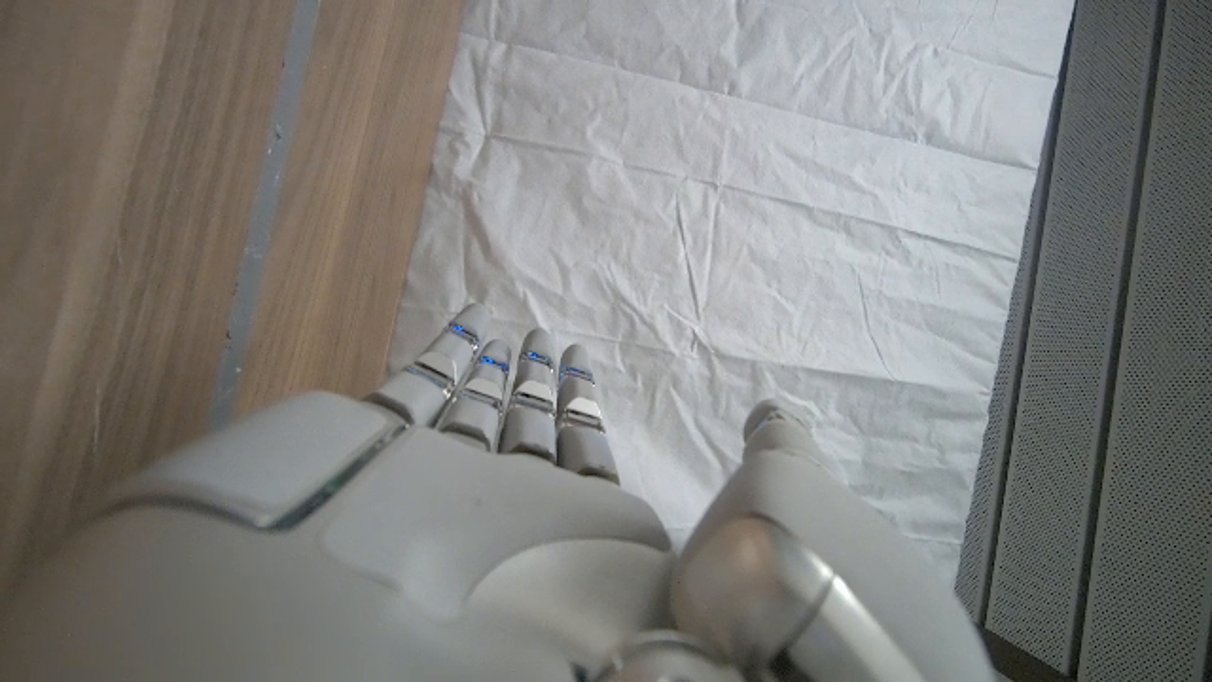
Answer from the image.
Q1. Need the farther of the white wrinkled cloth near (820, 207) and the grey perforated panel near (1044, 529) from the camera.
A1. The grey perforated panel.

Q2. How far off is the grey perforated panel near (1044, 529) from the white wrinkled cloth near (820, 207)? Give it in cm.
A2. 119.2 centimeters.

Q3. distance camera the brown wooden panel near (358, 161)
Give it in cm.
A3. 33.1 centimeters.

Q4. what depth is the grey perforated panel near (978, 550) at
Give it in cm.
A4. 124.4 centimeters.

